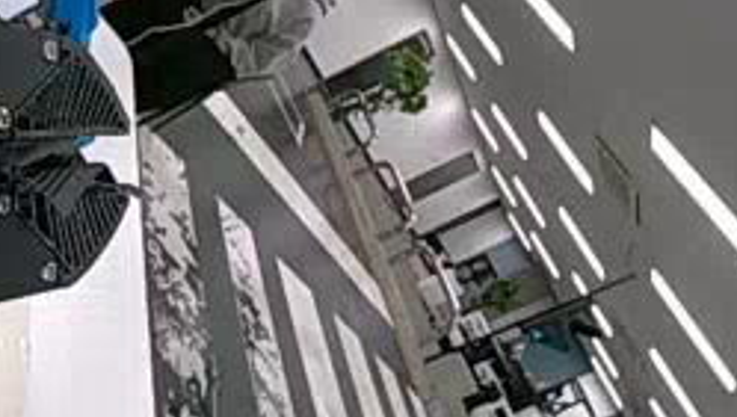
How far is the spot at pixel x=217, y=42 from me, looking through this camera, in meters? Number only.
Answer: 2.315
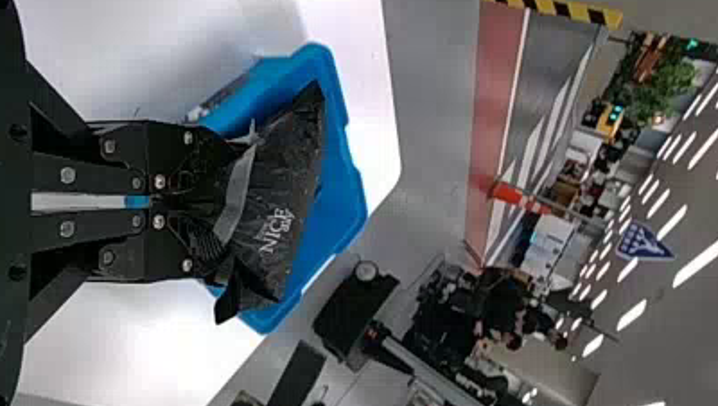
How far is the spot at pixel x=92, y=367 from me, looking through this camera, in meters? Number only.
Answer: 0.412
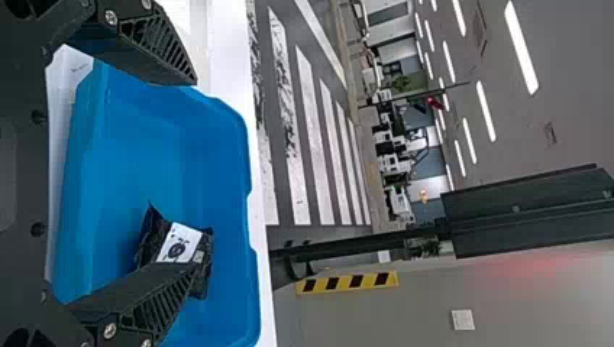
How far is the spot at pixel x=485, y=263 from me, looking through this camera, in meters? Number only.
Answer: 2.093
